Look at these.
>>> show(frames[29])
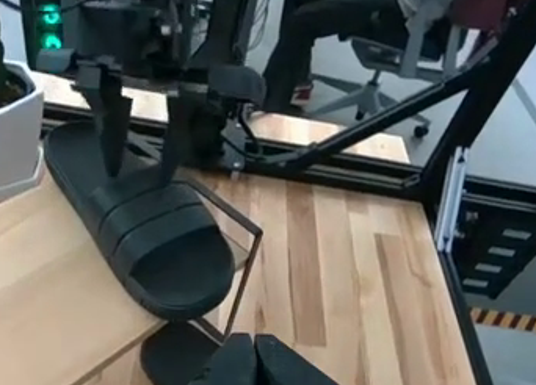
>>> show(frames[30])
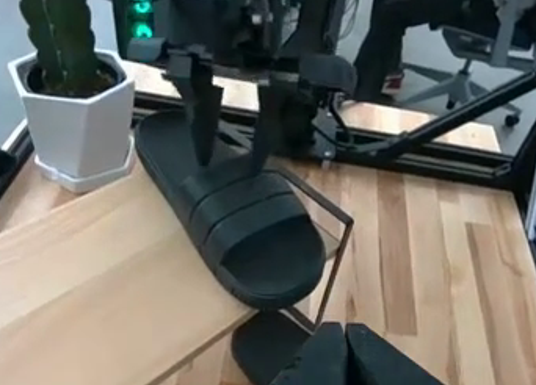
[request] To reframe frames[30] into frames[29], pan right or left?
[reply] right
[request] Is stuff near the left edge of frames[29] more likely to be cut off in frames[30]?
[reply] no
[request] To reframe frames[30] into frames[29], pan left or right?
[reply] right
